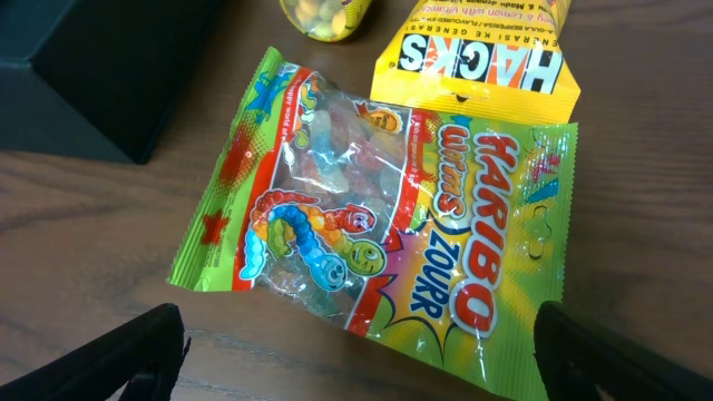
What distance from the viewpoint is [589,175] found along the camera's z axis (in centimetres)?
20.1

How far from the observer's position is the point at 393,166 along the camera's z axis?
0.587ft

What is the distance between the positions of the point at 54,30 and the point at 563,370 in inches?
8.54

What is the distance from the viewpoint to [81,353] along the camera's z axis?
66 millimetres

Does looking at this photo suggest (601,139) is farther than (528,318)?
Yes

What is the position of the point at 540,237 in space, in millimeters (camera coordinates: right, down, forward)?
(91, 19, 174)

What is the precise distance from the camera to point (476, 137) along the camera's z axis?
19.4 cm

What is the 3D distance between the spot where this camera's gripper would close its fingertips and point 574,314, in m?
0.053

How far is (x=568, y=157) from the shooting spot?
18.7 centimetres

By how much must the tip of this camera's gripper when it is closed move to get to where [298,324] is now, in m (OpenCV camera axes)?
(-0.026, 0.025, 0.077)

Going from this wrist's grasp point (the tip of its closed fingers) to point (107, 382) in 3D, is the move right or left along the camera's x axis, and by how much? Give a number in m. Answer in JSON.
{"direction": "left", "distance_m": 0.046}

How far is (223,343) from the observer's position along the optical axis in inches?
6.66

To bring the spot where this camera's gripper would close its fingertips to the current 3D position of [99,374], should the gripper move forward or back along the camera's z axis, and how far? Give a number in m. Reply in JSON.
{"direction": "back", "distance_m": 0.029}

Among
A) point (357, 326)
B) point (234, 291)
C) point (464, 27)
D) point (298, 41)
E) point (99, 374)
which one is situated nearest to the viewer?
point (99, 374)

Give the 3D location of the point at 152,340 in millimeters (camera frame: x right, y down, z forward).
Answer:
(-46, 32, 81)

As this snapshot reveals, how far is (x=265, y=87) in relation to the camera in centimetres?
20.4

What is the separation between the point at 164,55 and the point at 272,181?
0.115m

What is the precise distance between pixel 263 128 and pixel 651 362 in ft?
0.584

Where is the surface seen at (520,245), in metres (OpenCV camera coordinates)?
(0.080, 0.022, 0.172)

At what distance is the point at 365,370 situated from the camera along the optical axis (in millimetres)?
162

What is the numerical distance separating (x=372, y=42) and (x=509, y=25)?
0.298 feet

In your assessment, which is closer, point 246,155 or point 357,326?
point 357,326

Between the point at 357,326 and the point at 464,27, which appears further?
the point at 464,27

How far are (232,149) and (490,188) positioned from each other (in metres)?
0.133

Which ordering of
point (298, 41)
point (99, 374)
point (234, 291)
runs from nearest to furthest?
point (99, 374), point (234, 291), point (298, 41)

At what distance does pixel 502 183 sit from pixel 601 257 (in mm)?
61

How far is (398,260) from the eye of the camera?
0.163 metres
